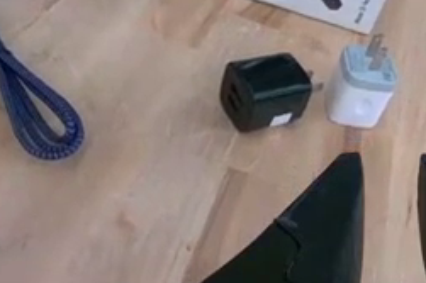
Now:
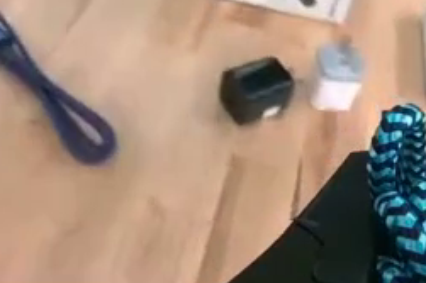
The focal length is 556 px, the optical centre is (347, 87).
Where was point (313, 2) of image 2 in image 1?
[338, 4]
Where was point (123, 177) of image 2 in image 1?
[86, 178]
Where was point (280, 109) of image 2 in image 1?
[292, 118]
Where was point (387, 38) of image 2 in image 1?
[420, 54]
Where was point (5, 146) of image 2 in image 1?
out of view
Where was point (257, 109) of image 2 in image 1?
[264, 114]
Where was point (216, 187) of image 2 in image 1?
[204, 203]
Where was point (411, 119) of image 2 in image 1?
moved
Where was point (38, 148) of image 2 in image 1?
out of view
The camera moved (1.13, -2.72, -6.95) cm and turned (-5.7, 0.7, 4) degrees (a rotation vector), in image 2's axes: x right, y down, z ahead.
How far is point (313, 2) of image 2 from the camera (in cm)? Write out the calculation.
In image 1: (338, 4)
Lens distortion: small
With the camera's turn undone = (338, 4) rotated by (5.7, -0.7, -4) degrees = (323, -52)
Parallax in y = -52 − 2 = -54 px
Pixels from centre = -52 − 87 = -139 px
Depth = (focal length × move down − pixels from centre × move ahead) ÷ parallax = (556 × (-2.72) − (-139) × (-6.95)) ÷ (-54) = (-1512.32 − 966.05) ÷ (-54) = -2478.37 ÷ (-54) = 45.9 cm
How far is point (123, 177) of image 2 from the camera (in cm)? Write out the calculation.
In image 1: (86, 178)
Lens distortion: small
With the camera's turn undone = (86, 178) rotated by (5.7, -0.7, -4) degrees = (86, 140)
Parallax in x = 86 − 123 = -37 px
Pixels from centre = 86 − 347 = -261 px
Depth = (focal length × move right − pixels from centre × move ahead) ÷ parallax = (556 × 1.13 − (-261) × (-6.95)) ÷ (-37) = (628.28 − 1813.95) ÷ (-37) = -1185.67 ÷ (-37) = 32.0 cm
